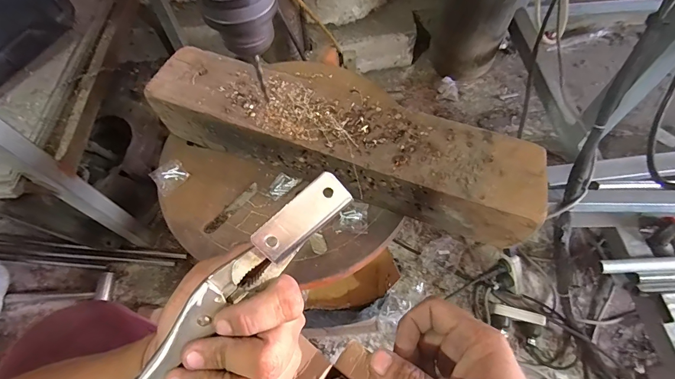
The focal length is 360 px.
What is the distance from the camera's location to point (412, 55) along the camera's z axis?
1178 millimetres

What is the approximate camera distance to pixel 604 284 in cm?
86.3

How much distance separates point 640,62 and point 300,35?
1.890ft

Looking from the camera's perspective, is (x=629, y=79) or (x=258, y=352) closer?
(x=258, y=352)

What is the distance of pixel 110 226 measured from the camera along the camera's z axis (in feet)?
2.584

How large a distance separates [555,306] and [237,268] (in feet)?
2.859

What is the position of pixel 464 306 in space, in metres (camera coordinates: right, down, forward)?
(0.306, 0.282, 0.864)

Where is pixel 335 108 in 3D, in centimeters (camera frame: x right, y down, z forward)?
(-0.2, -8.3, 36.9)

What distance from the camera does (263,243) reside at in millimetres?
206

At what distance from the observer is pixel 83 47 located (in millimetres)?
780

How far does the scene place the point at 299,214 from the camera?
20.6 cm

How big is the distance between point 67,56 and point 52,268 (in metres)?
0.570

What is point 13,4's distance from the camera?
67.1 cm

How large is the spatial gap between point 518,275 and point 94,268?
102.2 cm

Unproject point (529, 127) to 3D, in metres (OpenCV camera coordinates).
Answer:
(0.590, -0.192, 1.105)

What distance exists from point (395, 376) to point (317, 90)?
274 millimetres

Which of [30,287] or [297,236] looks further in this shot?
[30,287]

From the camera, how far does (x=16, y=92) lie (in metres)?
0.707

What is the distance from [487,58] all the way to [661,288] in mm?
737

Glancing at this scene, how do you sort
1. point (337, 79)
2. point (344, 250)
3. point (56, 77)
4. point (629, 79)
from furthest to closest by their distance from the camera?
point (56, 77)
point (629, 79)
point (337, 79)
point (344, 250)

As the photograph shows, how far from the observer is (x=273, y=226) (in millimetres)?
206

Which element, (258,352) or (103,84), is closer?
(258,352)

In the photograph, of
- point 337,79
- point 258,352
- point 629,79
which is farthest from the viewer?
point 629,79
